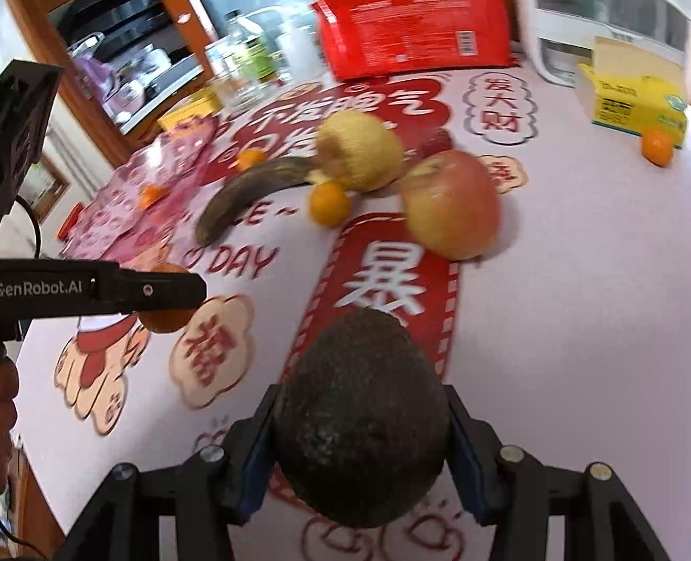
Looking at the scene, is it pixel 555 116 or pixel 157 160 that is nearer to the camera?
pixel 555 116

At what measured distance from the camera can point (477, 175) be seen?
16.6 cm

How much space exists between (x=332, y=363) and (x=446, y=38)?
0.486m

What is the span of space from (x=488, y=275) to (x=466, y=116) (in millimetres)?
219

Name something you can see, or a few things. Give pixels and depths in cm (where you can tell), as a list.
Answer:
- dark avocado (360, 419): 7.9 cm
- yellow tissue box (638, 104)

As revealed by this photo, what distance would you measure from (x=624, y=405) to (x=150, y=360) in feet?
1.122

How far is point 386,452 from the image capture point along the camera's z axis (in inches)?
2.99

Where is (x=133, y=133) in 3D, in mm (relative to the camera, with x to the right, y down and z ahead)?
(-1007, -716, 1162)

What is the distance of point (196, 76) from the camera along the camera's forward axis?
1.407m

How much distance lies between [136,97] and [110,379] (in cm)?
157.1

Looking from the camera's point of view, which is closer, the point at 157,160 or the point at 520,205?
the point at 520,205

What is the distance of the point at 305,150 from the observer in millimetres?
344

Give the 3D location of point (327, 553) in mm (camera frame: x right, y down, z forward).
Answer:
(-11, 140, 122)

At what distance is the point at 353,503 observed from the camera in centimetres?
7.5

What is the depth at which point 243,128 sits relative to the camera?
1.509ft

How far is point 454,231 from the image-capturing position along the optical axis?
0.172 m

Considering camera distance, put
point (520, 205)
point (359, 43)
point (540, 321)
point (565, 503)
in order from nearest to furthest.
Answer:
point (565, 503) → point (540, 321) → point (520, 205) → point (359, 43)

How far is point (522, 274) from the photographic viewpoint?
18.2 centimetres
